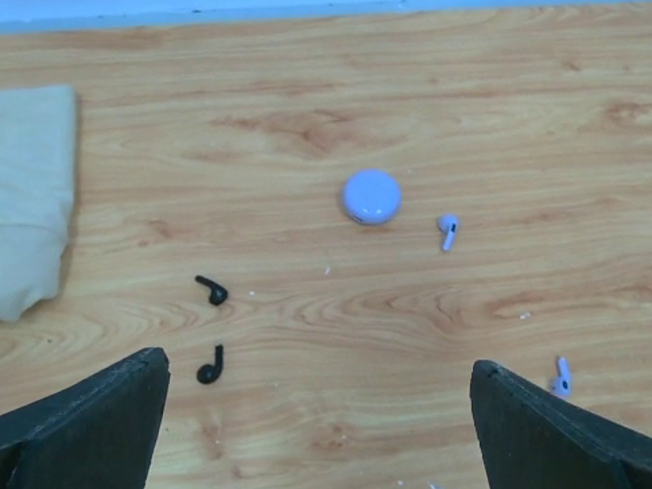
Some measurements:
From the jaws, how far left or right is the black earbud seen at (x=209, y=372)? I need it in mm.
left 84
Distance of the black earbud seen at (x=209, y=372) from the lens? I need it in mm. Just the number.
394
